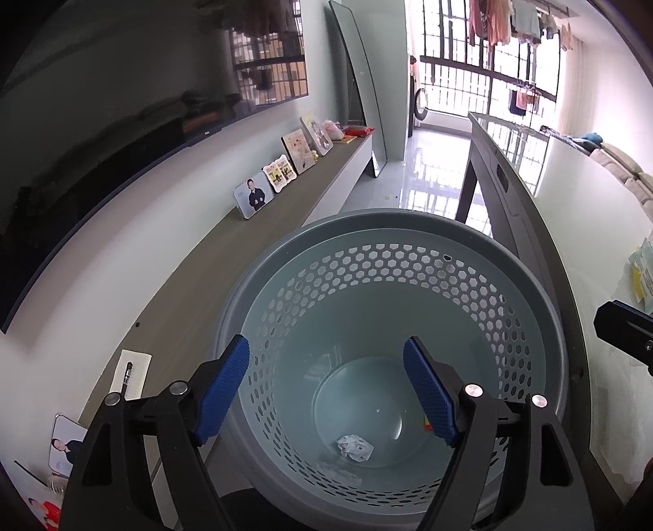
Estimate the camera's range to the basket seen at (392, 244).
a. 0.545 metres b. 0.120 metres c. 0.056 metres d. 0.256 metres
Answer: d
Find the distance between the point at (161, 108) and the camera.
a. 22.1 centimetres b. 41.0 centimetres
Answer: b
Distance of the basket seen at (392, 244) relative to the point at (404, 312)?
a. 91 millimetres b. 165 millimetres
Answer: a
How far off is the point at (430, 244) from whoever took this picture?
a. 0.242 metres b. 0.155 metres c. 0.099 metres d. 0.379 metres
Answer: a
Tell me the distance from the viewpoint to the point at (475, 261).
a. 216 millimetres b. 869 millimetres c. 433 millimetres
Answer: a
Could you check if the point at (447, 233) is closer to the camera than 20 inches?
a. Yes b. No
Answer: a
